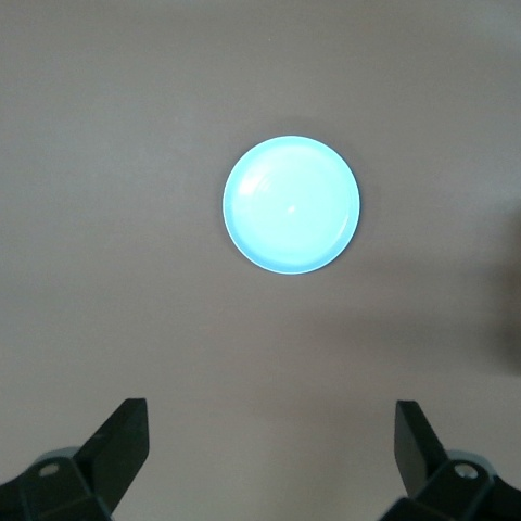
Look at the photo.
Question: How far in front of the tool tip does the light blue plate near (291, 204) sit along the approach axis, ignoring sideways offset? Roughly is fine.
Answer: About 17 inches, forward only.

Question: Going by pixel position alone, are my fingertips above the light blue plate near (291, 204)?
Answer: No.

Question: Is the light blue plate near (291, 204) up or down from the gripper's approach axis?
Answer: Shift up.

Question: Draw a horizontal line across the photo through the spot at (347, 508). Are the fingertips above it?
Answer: Yes.

